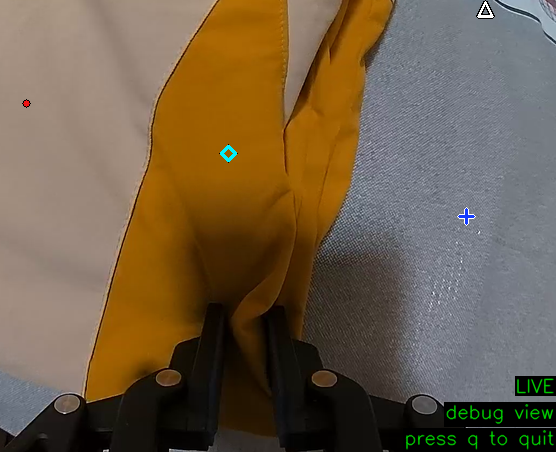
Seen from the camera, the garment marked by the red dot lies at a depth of 13.4cm.
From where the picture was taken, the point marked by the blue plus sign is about 16.6cm away.
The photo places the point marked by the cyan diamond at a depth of 12.4cm.
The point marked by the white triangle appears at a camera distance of 17.7cm.
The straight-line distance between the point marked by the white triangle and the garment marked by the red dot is 31.7cm.
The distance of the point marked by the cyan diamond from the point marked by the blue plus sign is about 13.4cm.
